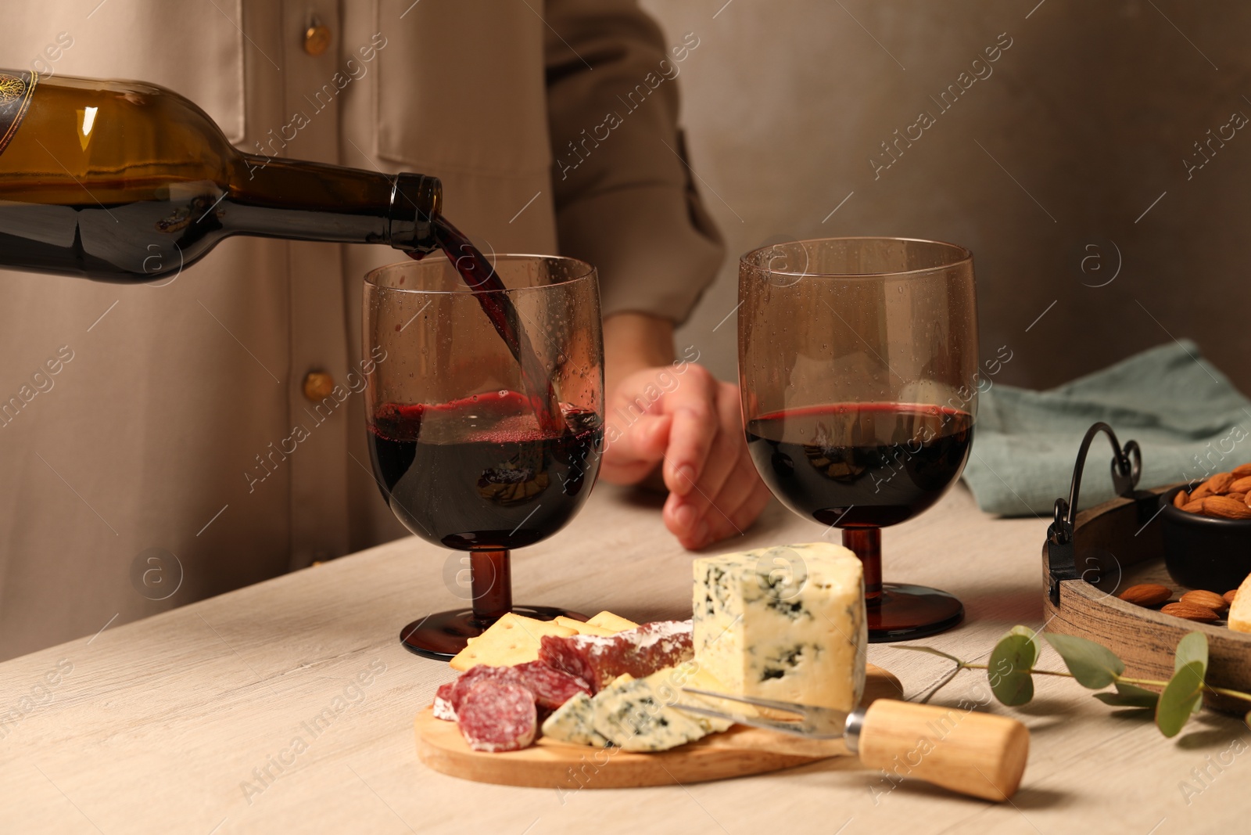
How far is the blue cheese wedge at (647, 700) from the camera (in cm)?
97.2
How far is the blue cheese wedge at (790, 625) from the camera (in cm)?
97.3
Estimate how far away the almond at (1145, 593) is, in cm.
106.8
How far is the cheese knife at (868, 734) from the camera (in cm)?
94.0
